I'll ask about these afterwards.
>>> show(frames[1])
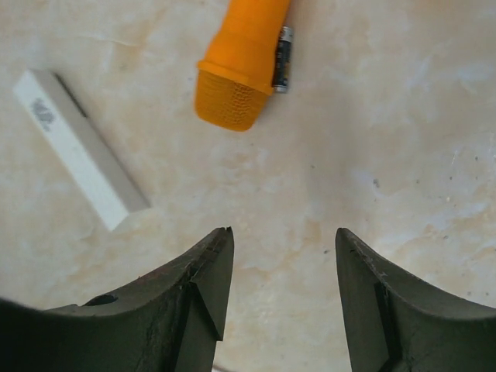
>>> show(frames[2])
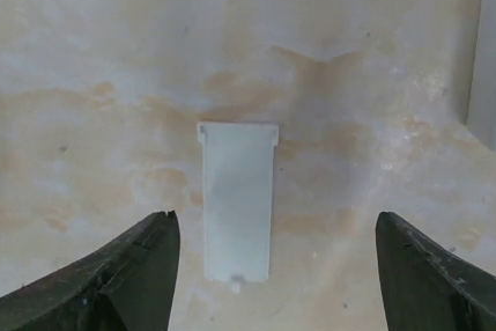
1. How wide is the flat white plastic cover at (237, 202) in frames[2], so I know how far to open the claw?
0.024m
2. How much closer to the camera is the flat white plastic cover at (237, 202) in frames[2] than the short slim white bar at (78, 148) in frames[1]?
0.092m
